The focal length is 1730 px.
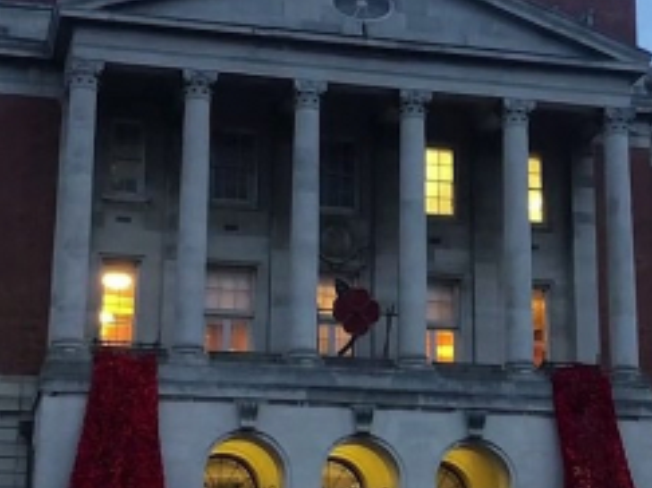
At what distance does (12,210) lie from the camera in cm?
4370

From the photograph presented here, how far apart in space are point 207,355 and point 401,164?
706cm

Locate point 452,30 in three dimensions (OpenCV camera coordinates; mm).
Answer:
(3220, -5449, 43820)

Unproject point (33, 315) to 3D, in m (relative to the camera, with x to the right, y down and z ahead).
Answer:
(-7.29, 1.76, 43.44)

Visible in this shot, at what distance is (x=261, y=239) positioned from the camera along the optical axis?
44.9 metres

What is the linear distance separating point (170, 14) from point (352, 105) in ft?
20.3

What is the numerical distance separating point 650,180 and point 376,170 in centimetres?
863

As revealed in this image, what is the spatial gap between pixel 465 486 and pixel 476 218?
24.3 feet

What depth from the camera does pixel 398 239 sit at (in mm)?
45028

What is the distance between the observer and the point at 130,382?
39.0 meters

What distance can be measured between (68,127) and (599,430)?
578 inches

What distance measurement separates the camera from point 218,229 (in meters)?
44.7

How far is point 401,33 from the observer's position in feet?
142

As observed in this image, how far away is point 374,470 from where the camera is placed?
42.3m

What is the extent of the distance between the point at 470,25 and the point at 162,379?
12.2m

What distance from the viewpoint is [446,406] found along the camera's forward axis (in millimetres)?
41345

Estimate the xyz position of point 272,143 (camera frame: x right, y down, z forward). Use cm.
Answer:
(-141, -265, 4547)

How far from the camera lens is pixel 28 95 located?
44377 mm
